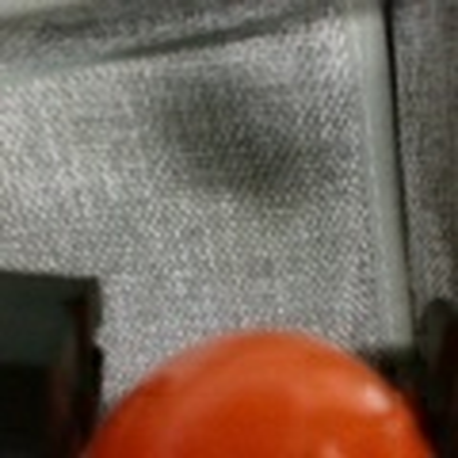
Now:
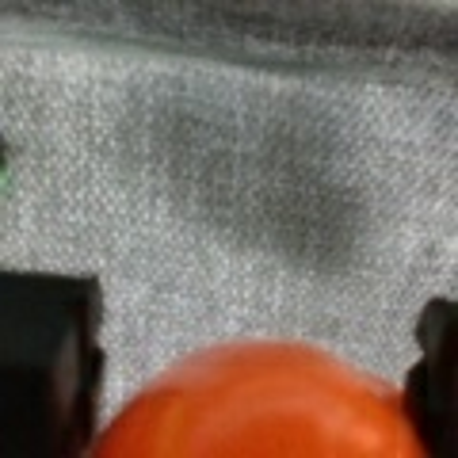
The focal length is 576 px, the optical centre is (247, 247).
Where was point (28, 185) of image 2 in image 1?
out of view
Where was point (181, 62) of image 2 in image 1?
[58, 75]
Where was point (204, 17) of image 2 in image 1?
[41, 37]
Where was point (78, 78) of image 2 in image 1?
out of view
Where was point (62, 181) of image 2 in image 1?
out of view
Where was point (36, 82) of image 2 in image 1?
out of view
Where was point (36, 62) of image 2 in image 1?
out of view
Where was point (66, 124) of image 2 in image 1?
out of view
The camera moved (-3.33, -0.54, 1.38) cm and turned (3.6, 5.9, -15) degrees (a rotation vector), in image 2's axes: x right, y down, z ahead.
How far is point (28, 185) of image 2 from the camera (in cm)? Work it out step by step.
Match in image 1: out of view, so can't triangulate
Estimated depth ≈ 12.4 cm
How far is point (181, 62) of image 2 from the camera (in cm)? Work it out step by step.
Match in image 1: (58, 75)
Lens distortion: small
Without the rotation = (58, 75) rotated by (-3.6, -5.9, 15) degrees = (43, 57)
Shift in x = 43 - 181 = -138 px
Pixels from centre = 43 - 247 = -204 px
Depth = (focal length × move right - pixels from centre × move ahead) / shift = (576 × (-3.33) - (-204) × 1.38) / (-138) = (-1918.08 - (-281.52)) / (-138) = -1636.56 / (-138) = 11.9 cm
